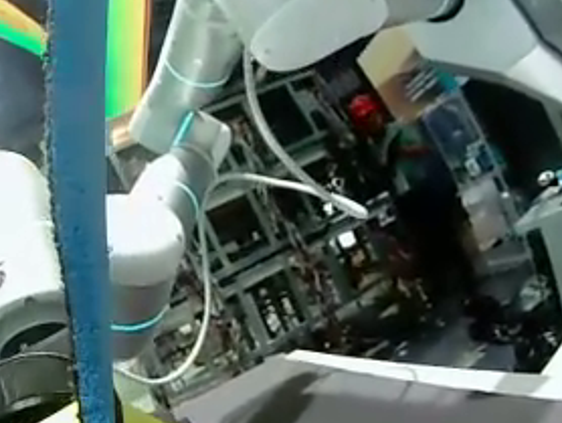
front-most of pixel (482, 175), pixel (375, 235):
Pixel (482, 175)
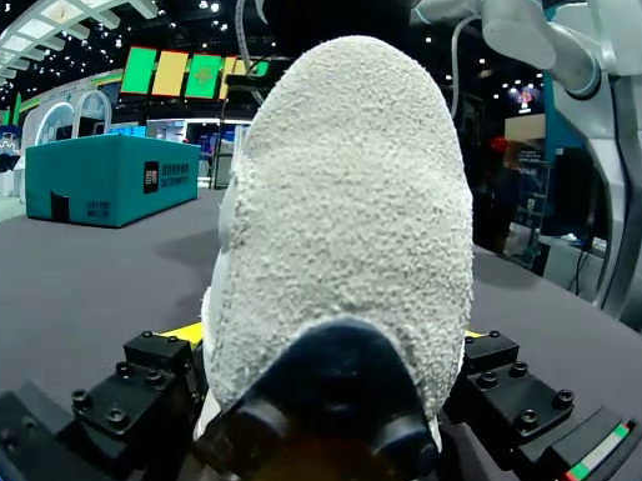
front-most of pixel (192, 277), pixel (209, 90):
Pixel (192, 277)
